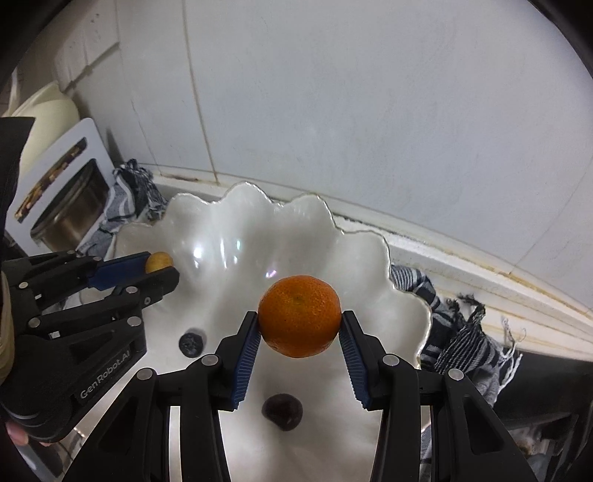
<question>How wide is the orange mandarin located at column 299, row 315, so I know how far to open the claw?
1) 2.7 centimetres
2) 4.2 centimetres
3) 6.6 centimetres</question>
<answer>2)</answer>
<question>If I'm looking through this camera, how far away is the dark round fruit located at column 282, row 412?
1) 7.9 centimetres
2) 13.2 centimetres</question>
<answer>2)</answer>
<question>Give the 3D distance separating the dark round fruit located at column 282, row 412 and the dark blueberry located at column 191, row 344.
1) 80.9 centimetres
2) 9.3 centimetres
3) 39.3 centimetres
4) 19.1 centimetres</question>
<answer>2)</answer>
